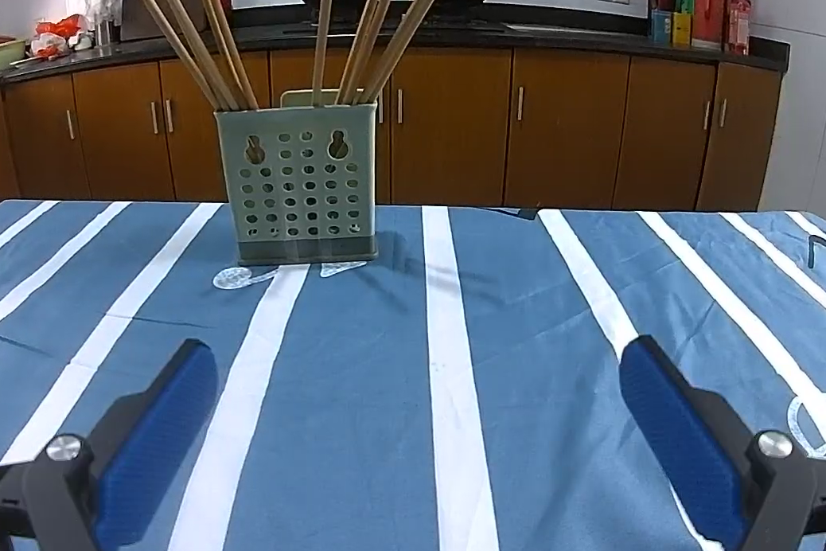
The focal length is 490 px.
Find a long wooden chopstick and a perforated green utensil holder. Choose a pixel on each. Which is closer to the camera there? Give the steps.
Long wooden chopstick: pixel (203, 86), depth ~ 35.2 cm
Perforated green utensil holder: pixel (295, 162), depth ~ 39.6 cm
Depths: 35.2 < 39.6
Closer: long wooden chopstick
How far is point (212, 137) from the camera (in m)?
1.501
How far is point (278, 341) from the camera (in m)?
0.331
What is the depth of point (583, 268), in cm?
43.8
